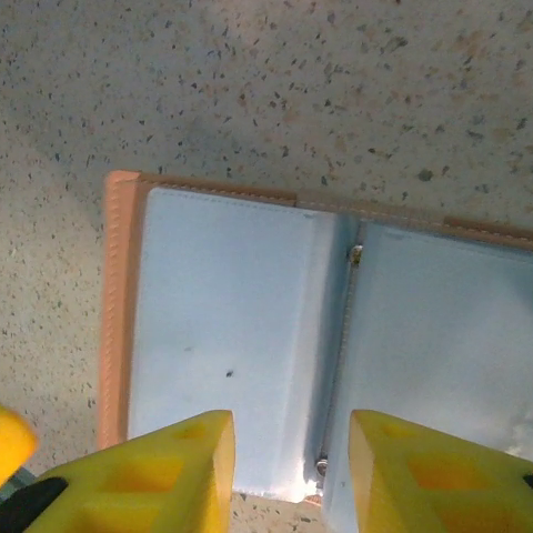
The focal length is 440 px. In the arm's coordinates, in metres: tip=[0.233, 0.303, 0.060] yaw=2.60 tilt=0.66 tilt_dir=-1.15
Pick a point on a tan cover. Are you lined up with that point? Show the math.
Tan cover: at (126, 188)
Spot straight below the gripper: (356, 383)
Offset right in the image ≈ -0.111 m
Offset up in the image ≈ 0.062 m
Image right, in the arm's axes = (cos(yaw), sin(yaw)) = (cos(2.60), sin(2.60)) = (-0.857, 0.516)
Image up, in the arm's axes = (-sin(yaw), cos(yaw)) = (-0.516, -0.857)
Move = offset right × image right + offset up × image up = -0.111 × (-0.857, 0.516) + 0.062 × (-0.516, -0.857) = (0.063, -0.110) m
Goal = tip + move = (0.233, 0.303) + (0.063, -0.110) = (0.296, 0.193) m
Length of the move = √(0.063² + (-0.110)²) = 0.127 m
Lined up (within 0.02 m)? 0.127 ≥ 0.02, so no
